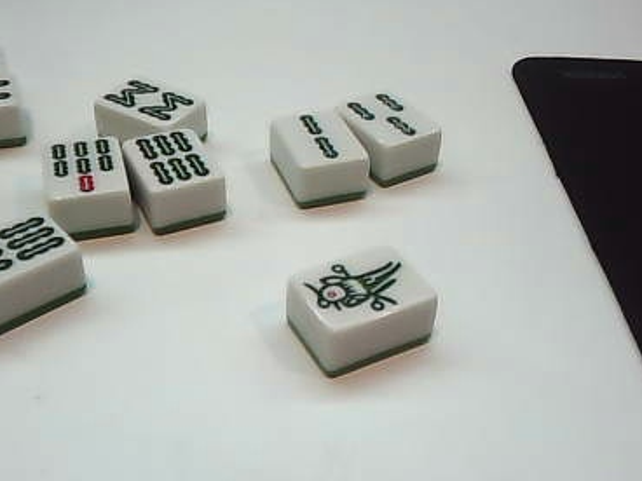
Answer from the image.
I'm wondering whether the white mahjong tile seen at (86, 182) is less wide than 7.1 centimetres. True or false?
True.
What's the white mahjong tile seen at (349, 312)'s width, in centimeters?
4.8 centimetres.
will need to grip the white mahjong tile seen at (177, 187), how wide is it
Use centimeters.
3.4 centimetres.
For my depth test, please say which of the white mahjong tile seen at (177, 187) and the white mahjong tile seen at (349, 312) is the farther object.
The white mahjong tile seen at (177, 187).
